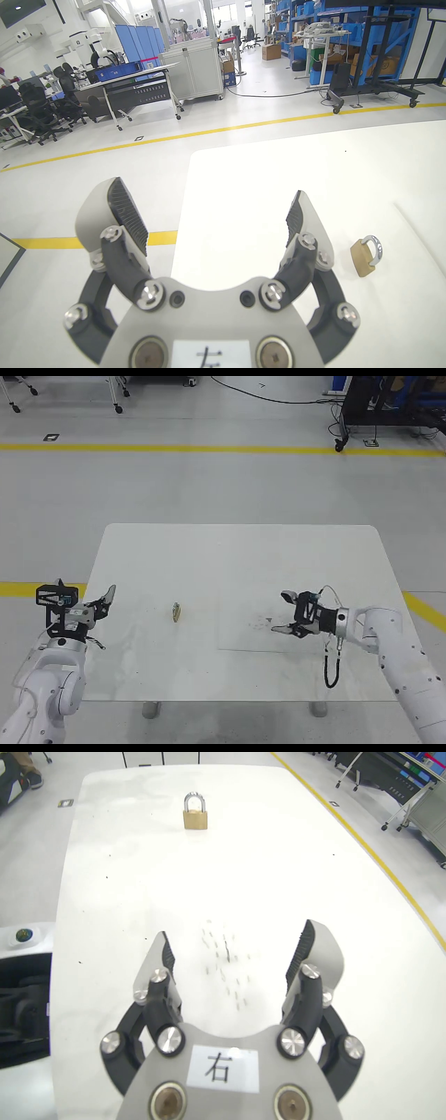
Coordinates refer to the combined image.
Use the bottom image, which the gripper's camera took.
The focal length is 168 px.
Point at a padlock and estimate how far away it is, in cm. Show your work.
Position in the image: (194, 819)
Endpoints: (183, 811), (206, 811)
Apparent size = 206 - 183 = 23 px
True size: about 4.3 cm
Depth = focal length * true size / apparent size = 168 * 4.3 / 23 = 31.4 cm
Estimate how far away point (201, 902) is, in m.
0.248
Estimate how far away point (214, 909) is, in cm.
24.6
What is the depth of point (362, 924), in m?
0.269
